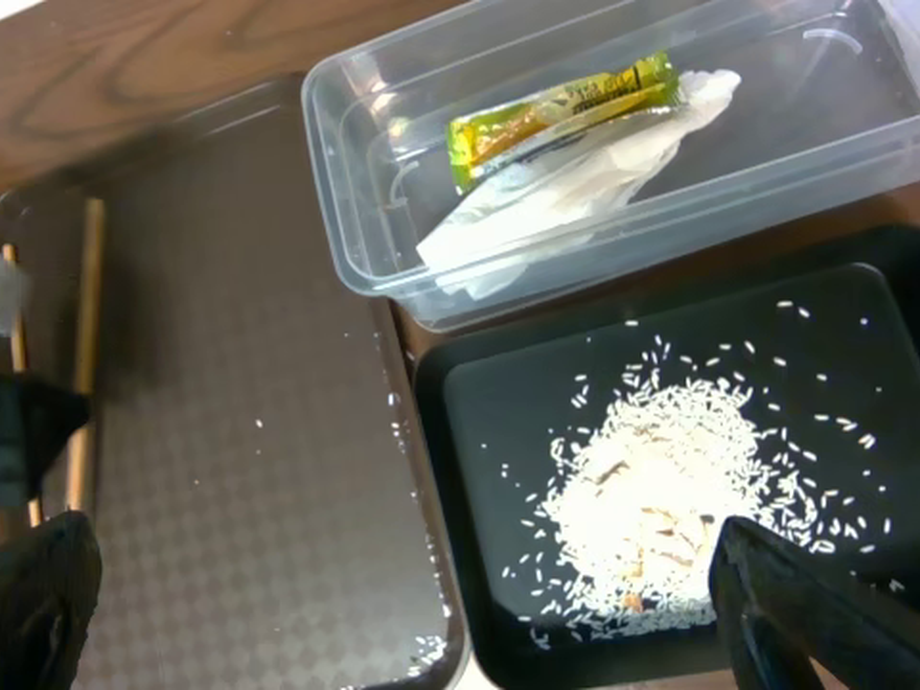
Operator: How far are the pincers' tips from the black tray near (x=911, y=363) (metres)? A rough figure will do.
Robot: Estimated at 0.35 metres.
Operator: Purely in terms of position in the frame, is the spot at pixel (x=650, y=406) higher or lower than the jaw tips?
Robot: In the frame, the spot at pixel (x=650, y=406) appears higher than the jaw tips.
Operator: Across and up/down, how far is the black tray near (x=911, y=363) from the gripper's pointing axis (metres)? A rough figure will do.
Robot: Aligning the claw with the black tray near (x=911, y=363) in the tool frame takes 0.27 metres to the right and 0.07 metres down.
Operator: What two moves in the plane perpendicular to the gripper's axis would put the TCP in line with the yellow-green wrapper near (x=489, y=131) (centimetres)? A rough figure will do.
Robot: Go 5 centimetres to the right and 3 centimetres up.
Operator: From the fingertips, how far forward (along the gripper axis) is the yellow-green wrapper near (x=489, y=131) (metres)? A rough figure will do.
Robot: Something like 0.32 metres.
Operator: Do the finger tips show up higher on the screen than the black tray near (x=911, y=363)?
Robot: No.
